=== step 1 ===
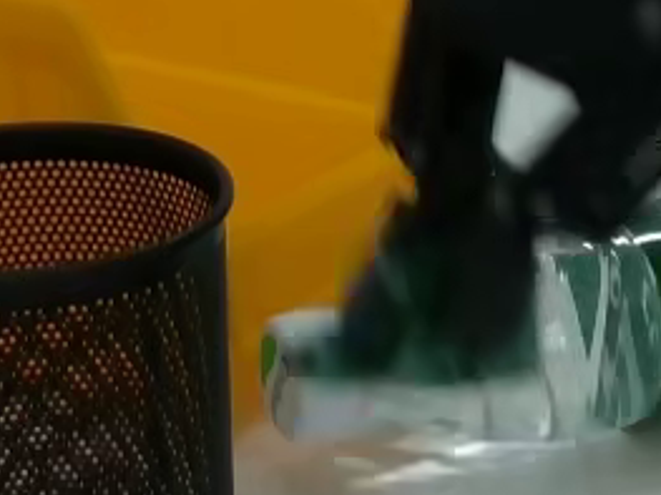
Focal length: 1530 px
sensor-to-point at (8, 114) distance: 40.7 cm
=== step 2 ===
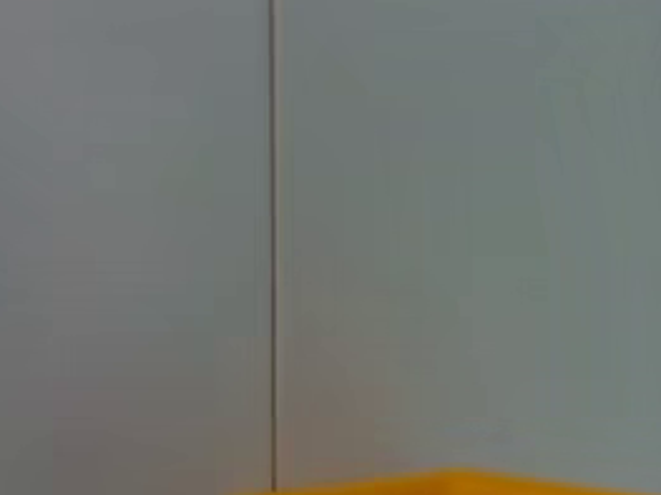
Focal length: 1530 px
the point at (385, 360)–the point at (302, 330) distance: 6.3 cm
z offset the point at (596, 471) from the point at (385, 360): 14.7 cm
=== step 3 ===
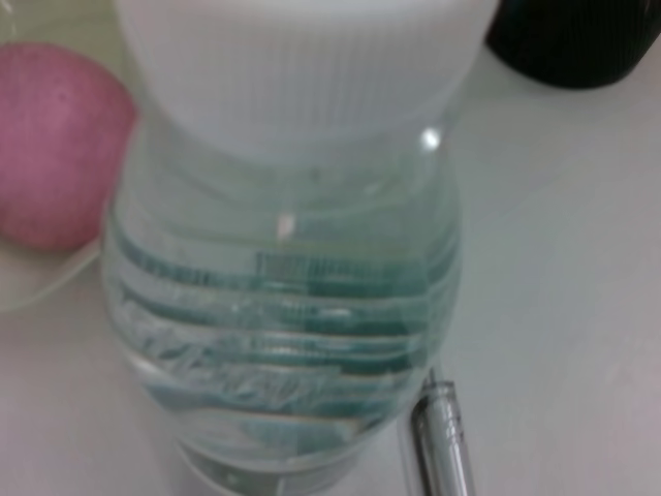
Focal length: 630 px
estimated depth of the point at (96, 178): 21.1 cm
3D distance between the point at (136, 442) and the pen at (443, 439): 9.8 cm
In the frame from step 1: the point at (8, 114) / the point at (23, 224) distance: 6.8 cm
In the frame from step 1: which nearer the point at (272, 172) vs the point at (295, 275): The point at (295, 275)
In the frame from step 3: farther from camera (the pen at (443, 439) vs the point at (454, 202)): The point at (454, 202)
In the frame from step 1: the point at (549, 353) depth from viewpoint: 39.3 cm
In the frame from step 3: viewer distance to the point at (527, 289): 23.6 cm
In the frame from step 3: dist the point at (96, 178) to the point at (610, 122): 21.3 cm
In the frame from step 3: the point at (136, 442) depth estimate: 20.1 cm
